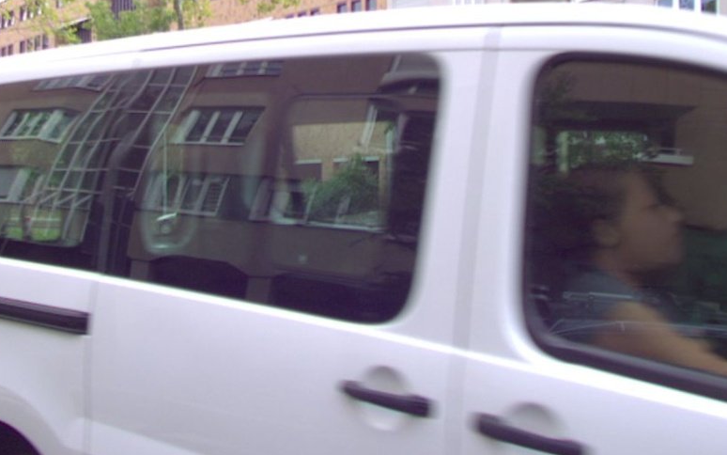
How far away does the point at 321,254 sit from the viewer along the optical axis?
408 centimetres

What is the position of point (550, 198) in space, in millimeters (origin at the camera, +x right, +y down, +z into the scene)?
(349, -55, 1815)

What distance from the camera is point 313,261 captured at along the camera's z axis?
410 cm

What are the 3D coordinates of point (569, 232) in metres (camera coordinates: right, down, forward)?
(0.37, 0.01, 1.77)

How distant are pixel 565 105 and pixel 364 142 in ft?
1.87

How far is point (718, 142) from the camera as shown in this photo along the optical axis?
10.3 feet

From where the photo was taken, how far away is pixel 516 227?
1765 mm

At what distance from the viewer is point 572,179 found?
1765 mm

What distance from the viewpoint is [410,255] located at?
3759mm

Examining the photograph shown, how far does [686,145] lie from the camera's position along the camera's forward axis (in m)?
3.27

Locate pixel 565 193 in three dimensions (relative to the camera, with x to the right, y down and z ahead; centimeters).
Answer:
(38, -7, 185)

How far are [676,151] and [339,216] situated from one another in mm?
1526

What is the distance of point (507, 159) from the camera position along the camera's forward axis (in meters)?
1.89

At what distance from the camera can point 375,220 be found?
82.4 inches

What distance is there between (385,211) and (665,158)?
4.51 ft
